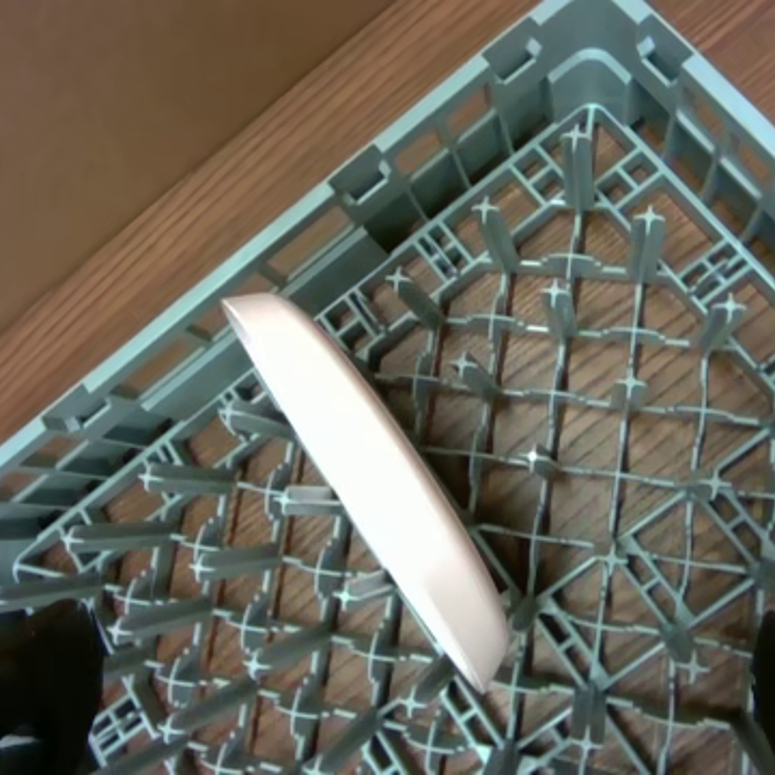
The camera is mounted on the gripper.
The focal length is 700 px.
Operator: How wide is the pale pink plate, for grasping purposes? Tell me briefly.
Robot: About 0.027m.
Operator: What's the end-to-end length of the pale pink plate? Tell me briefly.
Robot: Probably 0.146m.
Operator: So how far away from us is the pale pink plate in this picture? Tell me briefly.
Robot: That's 0.203m.
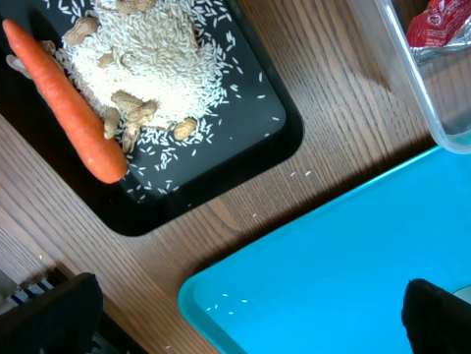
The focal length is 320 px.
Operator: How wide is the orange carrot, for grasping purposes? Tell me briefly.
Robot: About 0.024m.
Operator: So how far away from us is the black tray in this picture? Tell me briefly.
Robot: That's 0.269m.
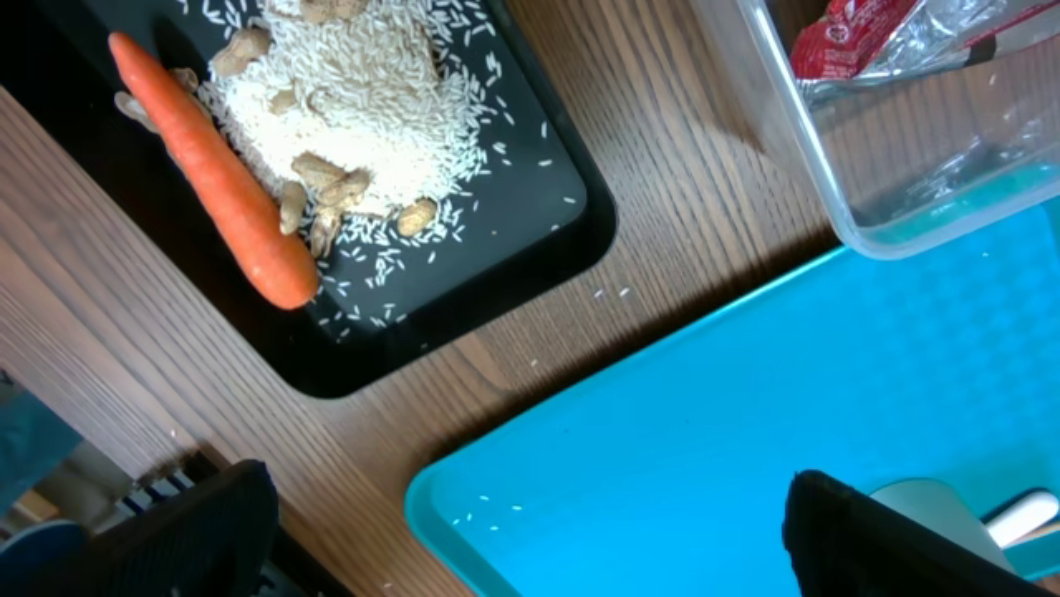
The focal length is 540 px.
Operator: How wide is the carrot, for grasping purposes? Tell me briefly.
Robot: About 0.024m.
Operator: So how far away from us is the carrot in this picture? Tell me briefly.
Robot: That's 0.243m.
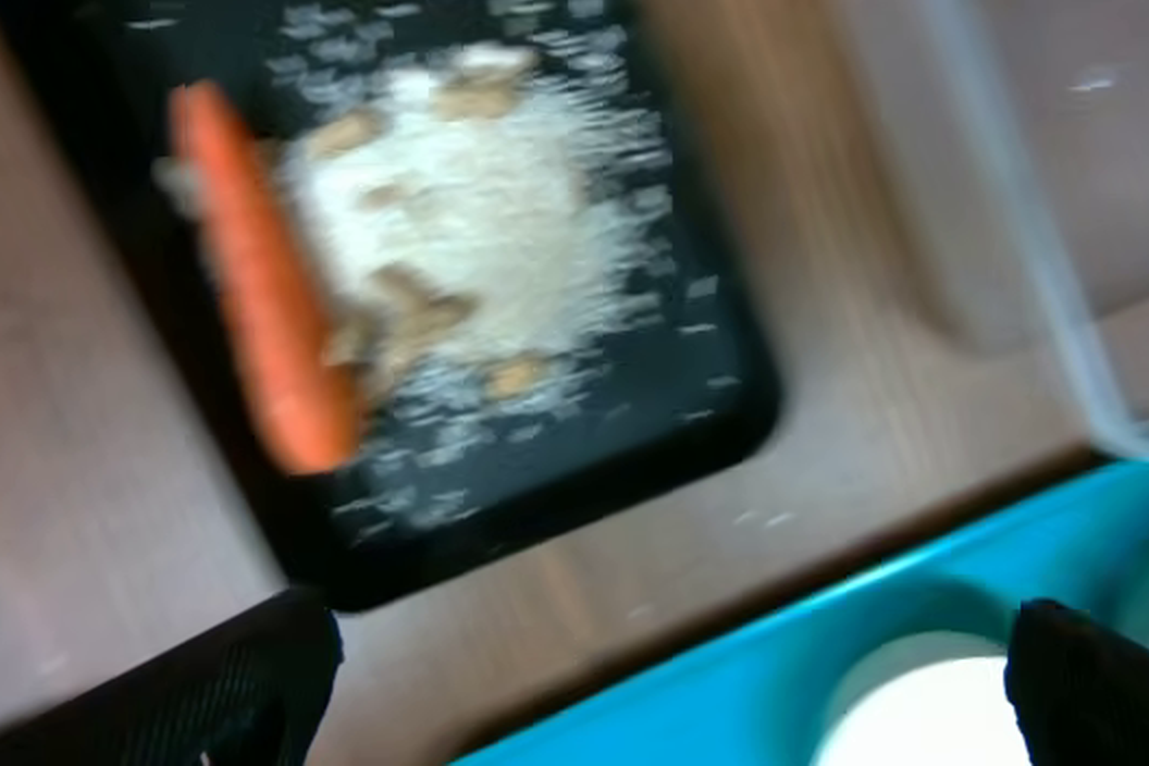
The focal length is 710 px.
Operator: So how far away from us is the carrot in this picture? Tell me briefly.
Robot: That's 0.235m.
